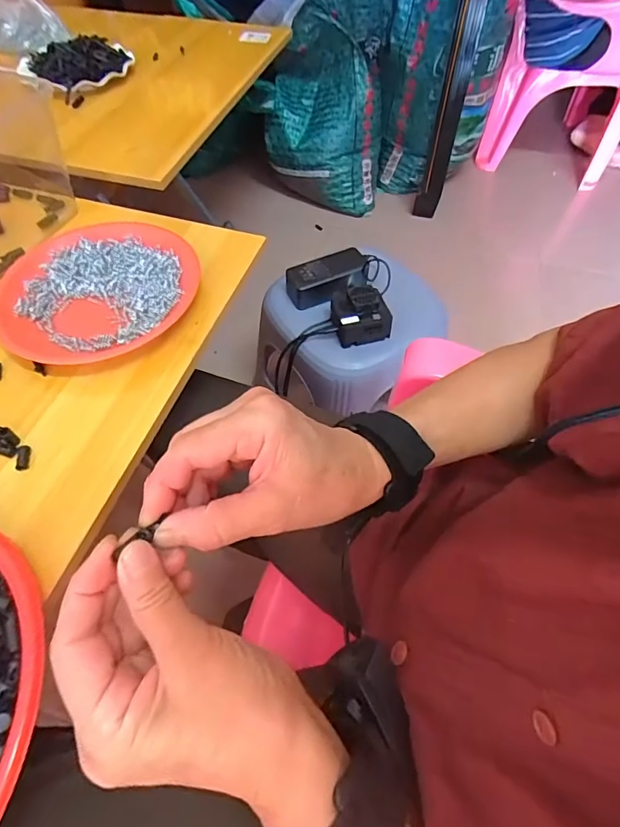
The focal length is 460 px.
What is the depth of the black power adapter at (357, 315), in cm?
69.4
